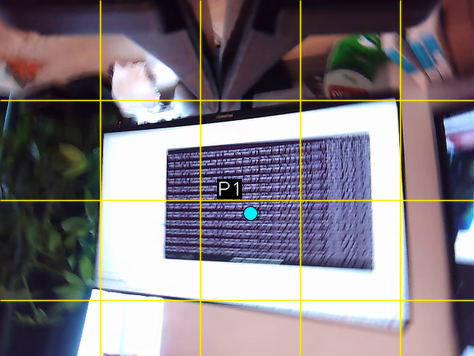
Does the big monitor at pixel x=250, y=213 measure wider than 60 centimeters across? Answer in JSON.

{"answer": false}

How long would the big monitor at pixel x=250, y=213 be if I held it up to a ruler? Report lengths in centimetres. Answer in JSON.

{"answer_cm": 53.9}

